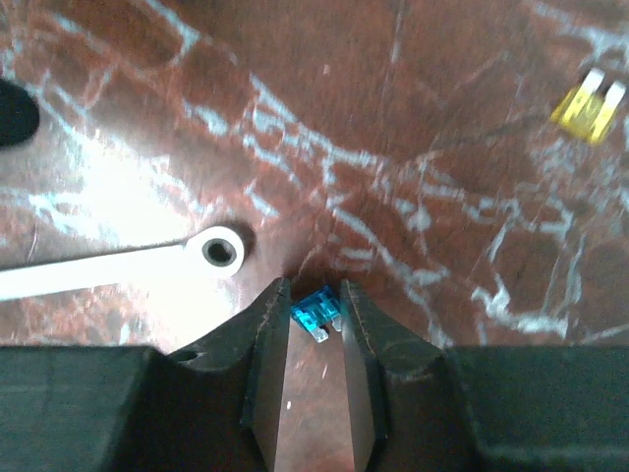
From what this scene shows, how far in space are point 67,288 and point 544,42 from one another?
19.5cm

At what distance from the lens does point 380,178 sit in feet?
0.461

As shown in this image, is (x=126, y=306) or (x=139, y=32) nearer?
(x=139, y=32)

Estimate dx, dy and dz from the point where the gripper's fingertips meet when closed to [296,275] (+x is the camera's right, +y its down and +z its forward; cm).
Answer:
(-0.3, -0.4, 0.3)

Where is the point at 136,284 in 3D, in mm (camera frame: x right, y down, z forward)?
(-74, 19, 157)

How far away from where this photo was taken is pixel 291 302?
154 mm

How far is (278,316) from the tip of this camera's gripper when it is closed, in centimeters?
3.8

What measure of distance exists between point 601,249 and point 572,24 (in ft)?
0.261

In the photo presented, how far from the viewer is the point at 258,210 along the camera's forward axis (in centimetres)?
14.6

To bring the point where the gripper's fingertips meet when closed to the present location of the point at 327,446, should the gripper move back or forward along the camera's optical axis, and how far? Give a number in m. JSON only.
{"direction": "forward", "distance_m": 0.023}

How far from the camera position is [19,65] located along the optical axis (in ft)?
0.448

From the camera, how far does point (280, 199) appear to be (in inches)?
5.68

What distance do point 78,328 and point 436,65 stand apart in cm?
17.6

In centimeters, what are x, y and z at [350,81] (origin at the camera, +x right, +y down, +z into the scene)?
(1.1, -5.4, 13.2)

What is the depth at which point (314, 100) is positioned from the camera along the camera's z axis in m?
0.135

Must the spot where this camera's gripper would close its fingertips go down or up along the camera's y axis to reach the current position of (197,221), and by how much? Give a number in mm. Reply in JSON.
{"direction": "up", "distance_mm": 25}

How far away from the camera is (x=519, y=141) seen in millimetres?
134

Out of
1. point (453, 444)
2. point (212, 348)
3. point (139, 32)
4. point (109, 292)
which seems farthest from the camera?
point (109, 292)

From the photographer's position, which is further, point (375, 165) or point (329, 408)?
point (329, 408)

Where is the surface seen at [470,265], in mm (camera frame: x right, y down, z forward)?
(58, 10, 147)

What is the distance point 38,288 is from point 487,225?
17.6 centimetres

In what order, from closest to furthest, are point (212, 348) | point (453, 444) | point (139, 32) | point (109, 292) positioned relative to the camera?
1. point (453, 444)
2. point (212, 348)
3. point (139, 32)
4. point (109, 292)

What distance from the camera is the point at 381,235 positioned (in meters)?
0.146

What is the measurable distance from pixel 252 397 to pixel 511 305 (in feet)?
0.393

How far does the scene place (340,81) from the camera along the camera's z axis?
132 mm
